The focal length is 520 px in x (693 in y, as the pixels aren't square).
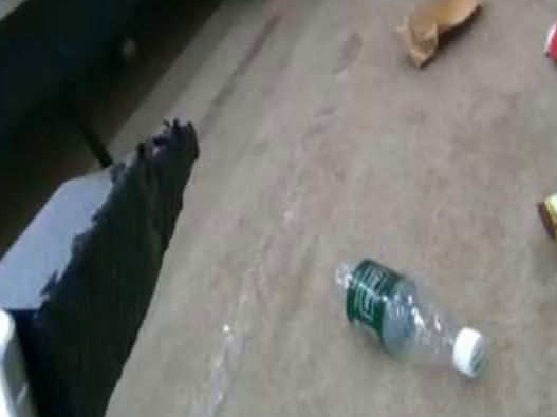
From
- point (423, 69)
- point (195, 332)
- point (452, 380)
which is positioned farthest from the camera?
point (423, 69)

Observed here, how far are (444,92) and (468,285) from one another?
0.337m

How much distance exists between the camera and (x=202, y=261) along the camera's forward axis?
0.837 meters

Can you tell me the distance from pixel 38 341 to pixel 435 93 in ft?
2.689

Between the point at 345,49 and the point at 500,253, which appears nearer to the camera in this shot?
the point at 500,253

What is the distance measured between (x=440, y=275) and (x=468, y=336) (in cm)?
12.1

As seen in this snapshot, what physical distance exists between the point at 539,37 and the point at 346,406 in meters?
0.567

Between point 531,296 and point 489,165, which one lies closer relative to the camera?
point 531,296

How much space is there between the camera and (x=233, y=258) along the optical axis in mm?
802

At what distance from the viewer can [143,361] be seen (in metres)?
0.752

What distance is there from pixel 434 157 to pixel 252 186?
0.329m

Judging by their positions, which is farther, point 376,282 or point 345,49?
point 345,49

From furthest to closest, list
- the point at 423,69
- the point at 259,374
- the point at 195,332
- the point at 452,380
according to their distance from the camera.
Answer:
the point at 423,69 > the point at 195,332 > the point at 259,374 > the point at 452,380

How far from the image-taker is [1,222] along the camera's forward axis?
1.211 m

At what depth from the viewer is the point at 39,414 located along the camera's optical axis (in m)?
0.081

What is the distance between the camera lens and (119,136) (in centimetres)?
135.5

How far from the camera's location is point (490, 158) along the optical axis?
663mm

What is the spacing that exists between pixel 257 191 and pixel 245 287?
179 millimetres

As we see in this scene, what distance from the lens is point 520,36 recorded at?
2.652ft

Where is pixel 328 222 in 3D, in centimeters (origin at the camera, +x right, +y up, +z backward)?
(7.4, -1.5, -74.6)

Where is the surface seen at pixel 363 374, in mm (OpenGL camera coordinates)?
(93, -133, -556)

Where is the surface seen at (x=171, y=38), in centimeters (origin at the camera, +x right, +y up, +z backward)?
(-34.3, 42.3, -173.6)

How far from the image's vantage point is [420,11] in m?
0.884
